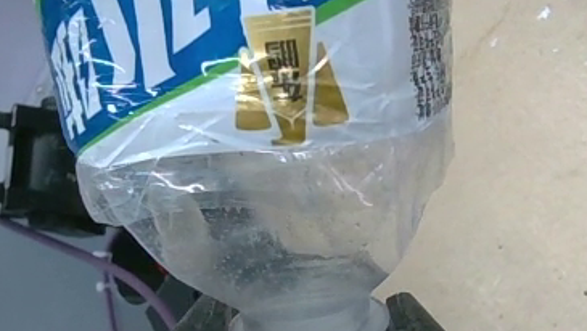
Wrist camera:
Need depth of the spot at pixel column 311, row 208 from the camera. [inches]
Depth: 3.6 in.
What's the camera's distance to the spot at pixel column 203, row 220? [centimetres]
About 9.4 cm from the camera.
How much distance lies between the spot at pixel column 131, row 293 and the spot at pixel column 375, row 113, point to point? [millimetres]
About 527 mm.
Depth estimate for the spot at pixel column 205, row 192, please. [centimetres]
Maybe 9.1 cm.
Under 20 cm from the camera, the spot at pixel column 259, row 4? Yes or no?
yes
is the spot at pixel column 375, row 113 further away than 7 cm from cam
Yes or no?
yes
